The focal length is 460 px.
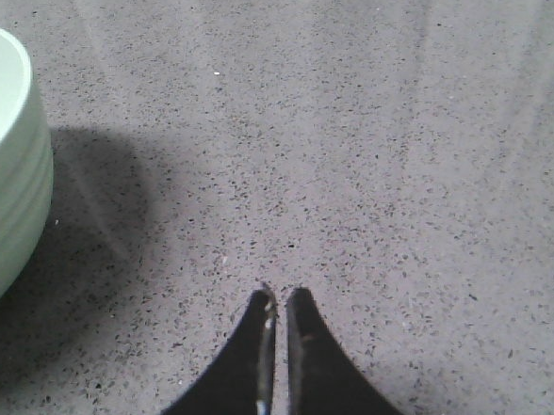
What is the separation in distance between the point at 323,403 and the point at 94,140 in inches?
11.49

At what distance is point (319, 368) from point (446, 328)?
14.6 centimetres

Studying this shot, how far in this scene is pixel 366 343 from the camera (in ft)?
0.669

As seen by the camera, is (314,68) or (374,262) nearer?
(374,262)

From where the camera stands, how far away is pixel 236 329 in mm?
93

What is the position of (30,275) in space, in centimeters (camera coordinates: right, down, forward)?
(-12.8, 3.5, 24.3)

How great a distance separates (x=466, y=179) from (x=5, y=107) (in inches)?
10.06

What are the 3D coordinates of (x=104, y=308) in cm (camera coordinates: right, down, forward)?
(-8.4, 4.9, 22.6)

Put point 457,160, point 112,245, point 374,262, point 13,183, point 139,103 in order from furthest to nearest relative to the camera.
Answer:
point 139,103 > point 457,160 > point 112,245 > point 374,262 > point 13,183

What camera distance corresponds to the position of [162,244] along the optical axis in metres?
0.251

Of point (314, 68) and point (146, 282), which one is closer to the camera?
point (146, 282)

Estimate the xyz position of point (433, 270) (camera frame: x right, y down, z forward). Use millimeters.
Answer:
(77, 31, 227)

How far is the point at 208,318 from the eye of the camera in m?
0.218

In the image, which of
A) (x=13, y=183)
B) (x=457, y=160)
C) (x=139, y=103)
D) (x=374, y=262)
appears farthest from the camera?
(x=139, y=103)

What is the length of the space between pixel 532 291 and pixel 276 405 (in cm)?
17.0

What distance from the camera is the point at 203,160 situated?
0.296 m

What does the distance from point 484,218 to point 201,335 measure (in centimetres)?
15.8

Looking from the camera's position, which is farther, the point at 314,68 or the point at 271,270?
the point at 314,68

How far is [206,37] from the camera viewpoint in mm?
408

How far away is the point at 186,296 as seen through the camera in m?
0.227

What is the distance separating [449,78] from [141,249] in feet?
0.809

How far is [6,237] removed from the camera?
18.0cm

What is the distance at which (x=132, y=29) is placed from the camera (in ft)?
1.409
